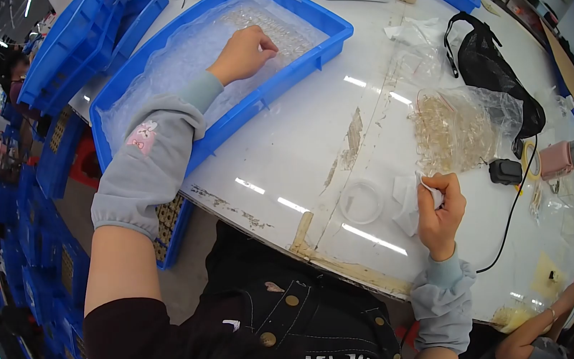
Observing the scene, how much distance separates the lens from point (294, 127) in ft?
1.23

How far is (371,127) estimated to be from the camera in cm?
35.3

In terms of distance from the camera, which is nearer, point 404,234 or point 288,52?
point 404,234

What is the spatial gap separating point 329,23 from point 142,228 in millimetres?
451

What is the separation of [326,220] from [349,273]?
0.321 feet

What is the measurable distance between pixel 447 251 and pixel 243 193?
1.093 ft

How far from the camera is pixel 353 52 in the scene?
384mm

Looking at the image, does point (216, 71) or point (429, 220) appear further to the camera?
point (216, 71)

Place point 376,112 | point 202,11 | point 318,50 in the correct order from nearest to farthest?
point 318,50
point 376,112
point 202,11

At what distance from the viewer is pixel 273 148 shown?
14.64 inches

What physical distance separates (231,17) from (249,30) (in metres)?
0.23

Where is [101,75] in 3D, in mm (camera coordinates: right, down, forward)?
(-602, -333, 458)

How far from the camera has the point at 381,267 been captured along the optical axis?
1.048ft

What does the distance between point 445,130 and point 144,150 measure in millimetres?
484

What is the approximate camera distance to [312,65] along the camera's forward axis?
345 millimetres

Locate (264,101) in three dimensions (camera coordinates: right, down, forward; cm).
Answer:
(-3.6, -12.4, 33.5)

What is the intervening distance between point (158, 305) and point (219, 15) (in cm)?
61.9

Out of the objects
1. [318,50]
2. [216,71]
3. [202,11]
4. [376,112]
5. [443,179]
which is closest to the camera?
[443,179]

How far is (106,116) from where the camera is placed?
0.41 m

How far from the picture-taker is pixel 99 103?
395 mm

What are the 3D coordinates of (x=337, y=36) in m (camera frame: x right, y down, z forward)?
(0.088, -0.247, 0.318)

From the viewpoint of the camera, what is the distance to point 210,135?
1.020ft

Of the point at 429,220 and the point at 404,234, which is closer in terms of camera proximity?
the point at 429,220
